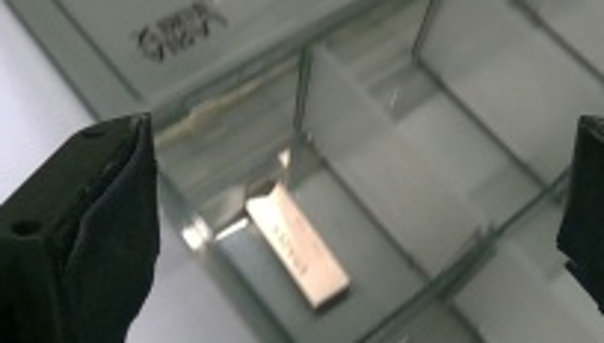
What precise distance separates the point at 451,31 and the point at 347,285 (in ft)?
0.26

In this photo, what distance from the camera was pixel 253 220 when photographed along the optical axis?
179mm

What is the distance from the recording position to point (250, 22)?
0.672 ft

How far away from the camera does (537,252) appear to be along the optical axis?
18.2 centimetres

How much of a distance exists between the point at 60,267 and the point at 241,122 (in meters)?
0.14

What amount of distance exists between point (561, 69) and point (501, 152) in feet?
0.13

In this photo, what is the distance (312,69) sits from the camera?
162 mm

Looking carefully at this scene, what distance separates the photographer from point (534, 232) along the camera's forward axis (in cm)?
18.5

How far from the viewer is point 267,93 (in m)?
0.20

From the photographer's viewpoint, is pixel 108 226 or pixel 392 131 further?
pixel 392 131

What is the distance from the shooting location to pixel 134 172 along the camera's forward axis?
77mm

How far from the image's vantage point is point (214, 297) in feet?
0.56

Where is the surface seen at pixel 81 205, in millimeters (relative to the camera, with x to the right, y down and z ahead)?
(-22, 3, 66)

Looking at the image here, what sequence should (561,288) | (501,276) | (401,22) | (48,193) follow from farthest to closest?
(401,22)
(561,288)
(501,276)
(48,193)

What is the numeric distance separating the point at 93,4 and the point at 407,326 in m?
0.14

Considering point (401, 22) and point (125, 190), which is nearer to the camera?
point (125, 190)

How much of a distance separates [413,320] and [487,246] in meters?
0.04

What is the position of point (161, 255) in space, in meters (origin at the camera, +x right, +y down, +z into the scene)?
(-0.038, 0.023, 0.174)

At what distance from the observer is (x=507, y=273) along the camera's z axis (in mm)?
139

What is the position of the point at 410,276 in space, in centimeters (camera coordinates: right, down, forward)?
(3.0, 2.9, 17.5)

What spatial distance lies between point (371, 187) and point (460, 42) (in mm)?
52

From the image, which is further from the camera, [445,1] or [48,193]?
[445,1]

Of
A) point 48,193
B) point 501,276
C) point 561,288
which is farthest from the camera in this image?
point 561,288
